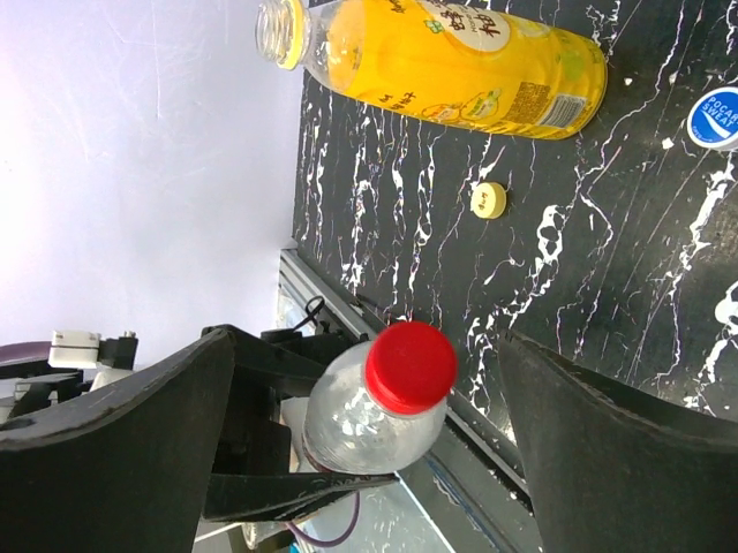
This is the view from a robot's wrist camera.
### Would moving the gripper left take it toward the blue cap located at (713,115)?
Nope

### If the robot picked up the red cap located at (411,360) and carried it to the blue cap located at (713,115), would that object end up farther from the camera or closer to it than where it started?
Farther

### which way must the yellow cap located at (488,196) travel sideways to end up centred in the photo?
Left

### If the orange juice bottle stays put, which way does the blue cap located at (713,115) go to reach it, right or left?
Left

### which way does the red cap located at (411,360) need to move to get to the blue cap located at (713,115)? left or right?
Right

### On the screen, to get to the red cap located at (411,360), which vertical direction does the blue cap located at (713,115) need to take?
Down

